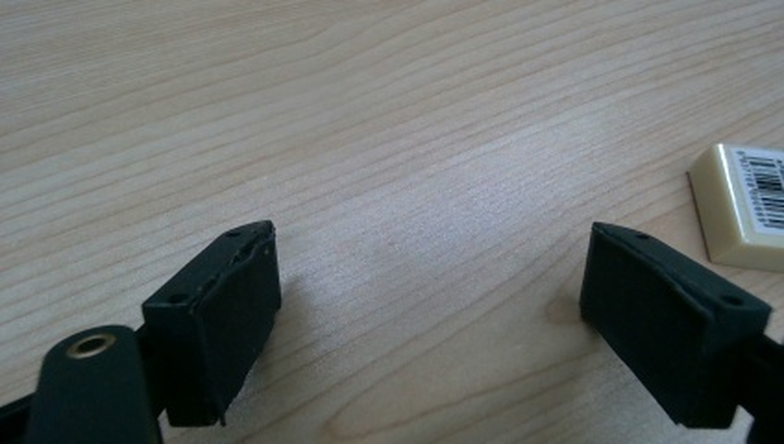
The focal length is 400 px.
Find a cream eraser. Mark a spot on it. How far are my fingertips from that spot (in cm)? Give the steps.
Where the fingertips would meet: pixel (426, 248), depth ≈ 11.4 cm
Cream eraser: pixel (736, 172), depth ≈ 10.8 cm
Ahead = object depth - fingertip depth = 10.8 - 11.4 = -0.6 cm
Right of the fingertips ≈ 8.4 cm
Down from the fingertips ≈ -2.1 cm
Distance = √(ahead² + right² + down²) = √((-0.6)² + 8.4² + (-2.1)²) = 8.7 cm
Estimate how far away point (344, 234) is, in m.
0.113
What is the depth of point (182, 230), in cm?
11.3
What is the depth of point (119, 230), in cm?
11.3
